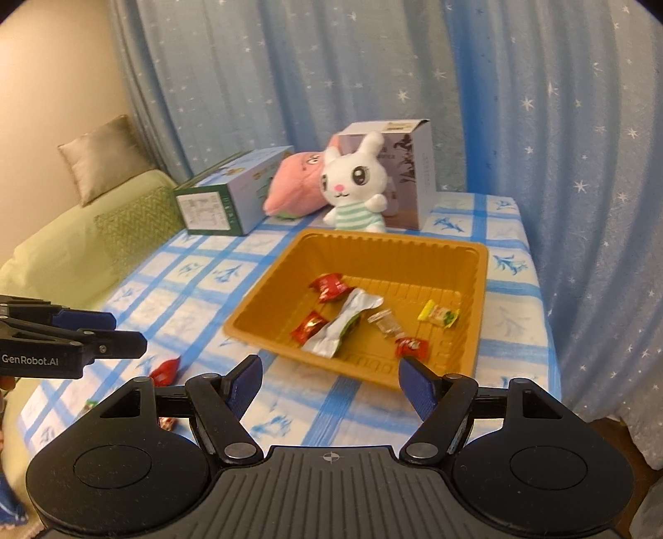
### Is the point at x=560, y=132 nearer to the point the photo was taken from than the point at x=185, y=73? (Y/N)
Y

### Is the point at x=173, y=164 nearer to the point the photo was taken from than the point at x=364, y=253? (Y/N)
N

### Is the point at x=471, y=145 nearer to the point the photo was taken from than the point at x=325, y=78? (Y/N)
Y

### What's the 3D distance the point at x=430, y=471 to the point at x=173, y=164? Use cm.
171.3 cm

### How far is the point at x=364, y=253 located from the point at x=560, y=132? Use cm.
45.5 cm

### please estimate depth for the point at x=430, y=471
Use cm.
5.0 cm

